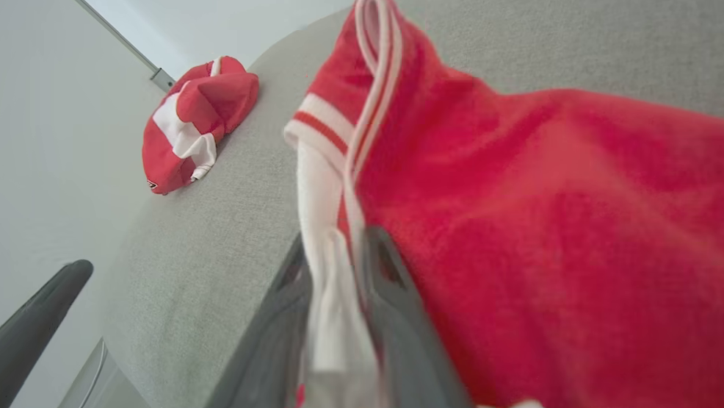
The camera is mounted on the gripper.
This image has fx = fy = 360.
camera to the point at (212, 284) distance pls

9.9 inches

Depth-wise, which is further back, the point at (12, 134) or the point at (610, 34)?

The point at (12, 134)

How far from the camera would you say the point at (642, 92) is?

5.3 inches

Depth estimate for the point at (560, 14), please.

7.2 inches

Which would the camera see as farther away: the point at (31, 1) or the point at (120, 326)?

The point at (31, 1)

